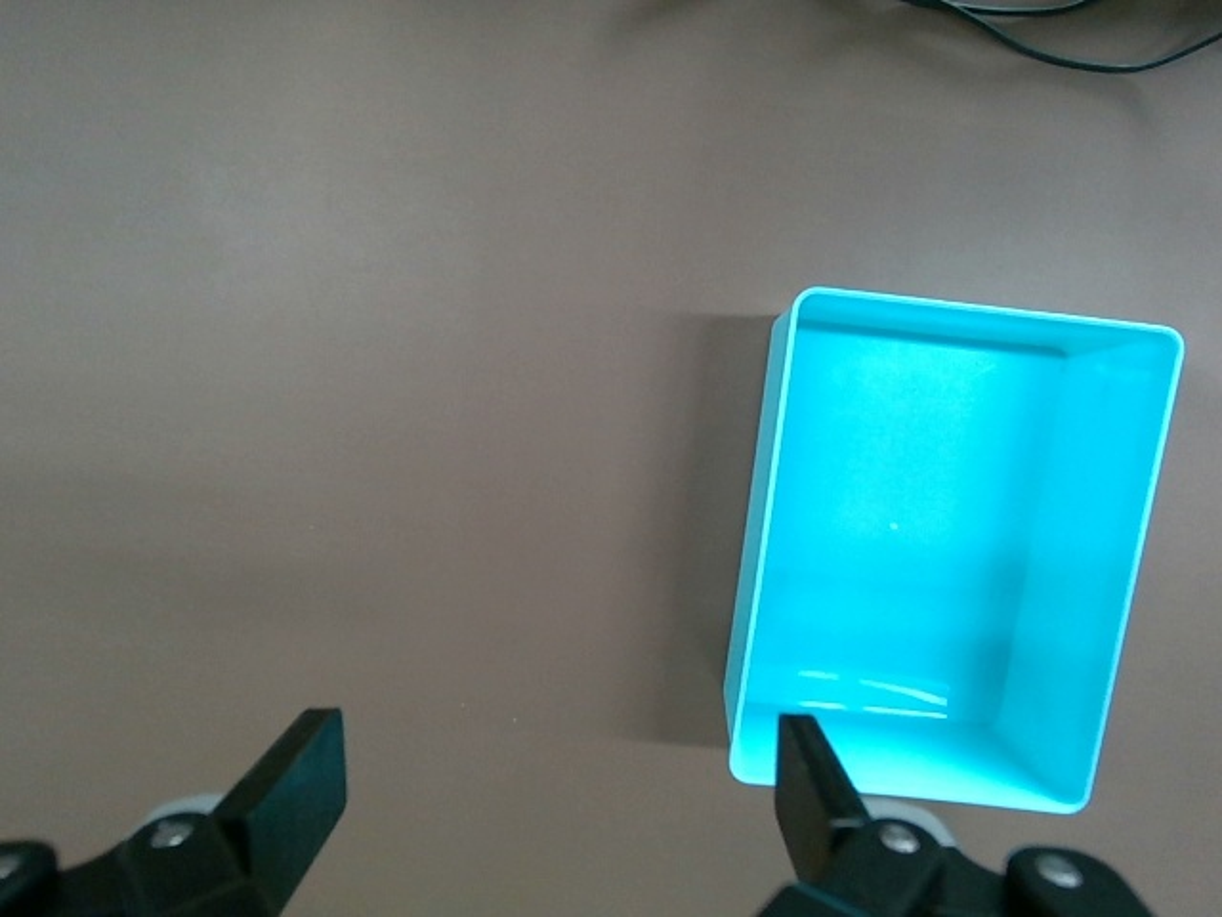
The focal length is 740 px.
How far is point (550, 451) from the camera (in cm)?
55.6
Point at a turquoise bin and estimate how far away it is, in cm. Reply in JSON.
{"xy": [957, 457], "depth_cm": 55.1}
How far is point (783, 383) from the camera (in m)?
0.449
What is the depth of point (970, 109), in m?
0.522
